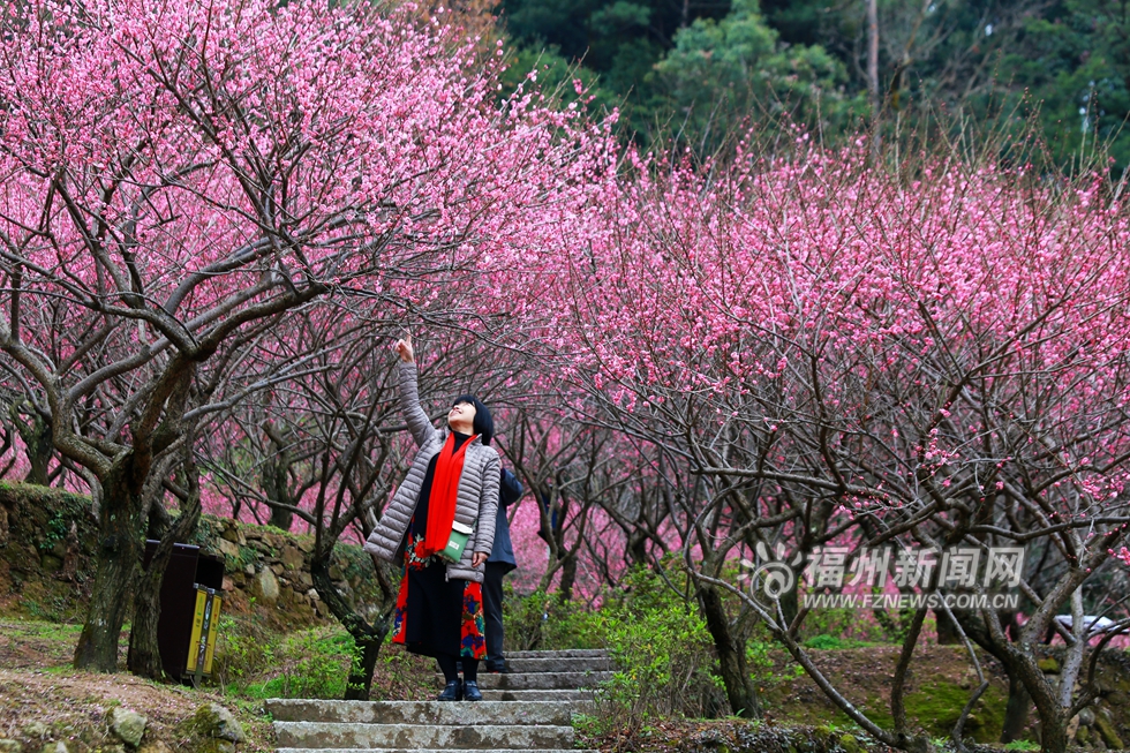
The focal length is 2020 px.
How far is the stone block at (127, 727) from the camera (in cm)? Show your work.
Edge pixels: (106, 716), (144, 734)
Real size ~ 18.5 cm
Size in pixels = sqrt((144 - 106)**2 + (734 - 716)**2) = 42 px
Depth = focal length * real size / size in pixels = 2020 * 18.5 / 42 = 889.8 cm
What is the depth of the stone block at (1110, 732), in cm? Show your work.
Edge pixels: (1096, 715), (1119, 749)
Real size ~ 37.1 cm
Size in pixels = sqrt((1119 - 1096)**2 + (749 - 715)**2) = 41 px
Depth = focal length * real size / size in pixels = 2020 * 37.1 / 41 = 1827.9 cm
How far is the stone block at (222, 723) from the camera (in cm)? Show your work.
Edge pixels: (192, 719), (243, 730)
Real size ~ 24.7 cm
Size in pixels = sqrt((243 - 192)**2 + (730 - 719)**2) = 52 px
Depth = focal length * real size / size in pixels = 2020 * 24.7 / 52 = 959.5 cm
